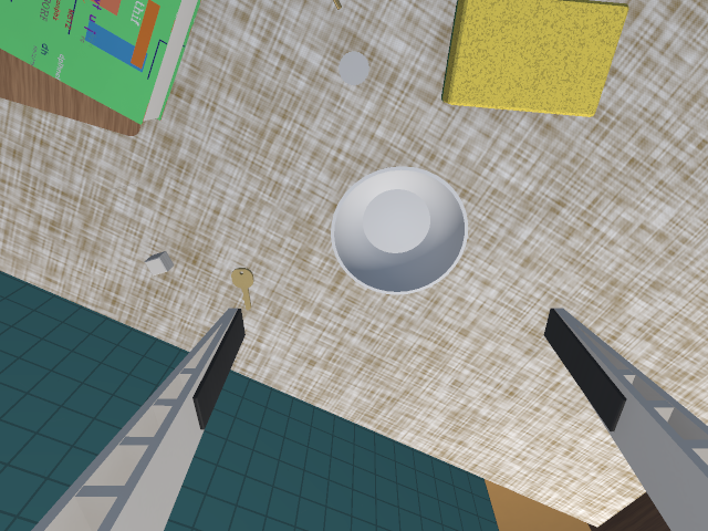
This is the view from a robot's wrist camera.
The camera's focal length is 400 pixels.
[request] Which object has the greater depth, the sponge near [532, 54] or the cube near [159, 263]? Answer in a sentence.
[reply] In this photo, of the sponge near [532, 54] and the cube near [159, 263], the more distant one is the cube.
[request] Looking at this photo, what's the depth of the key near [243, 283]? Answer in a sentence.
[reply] From the viewpoint of this photo, the key near [243, 283] is 410 mm away.
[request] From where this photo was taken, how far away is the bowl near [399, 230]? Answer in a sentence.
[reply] Along the camera's viewing axis, the bowl near [399, 230] is 379 mm out.
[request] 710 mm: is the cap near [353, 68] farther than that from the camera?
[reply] nope
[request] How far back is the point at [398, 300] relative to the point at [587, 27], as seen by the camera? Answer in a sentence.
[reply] Along the optical axis, the point at [398, 300] is offset behind the point at [587, 27] by 139 mm.
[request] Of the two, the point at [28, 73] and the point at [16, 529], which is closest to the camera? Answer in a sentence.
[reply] Between the point at [28, 73] and the point at [16, 529], the lens is nearest to the point at [28, 73].
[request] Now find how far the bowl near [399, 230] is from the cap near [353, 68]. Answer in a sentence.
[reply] Measured in 3D, the distance from the cap near [353, 68] to the bowl near [399, 230] is 147 mm.
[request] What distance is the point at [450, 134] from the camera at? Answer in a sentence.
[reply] The camera depth at the point at [450, 134] is 344 mm.
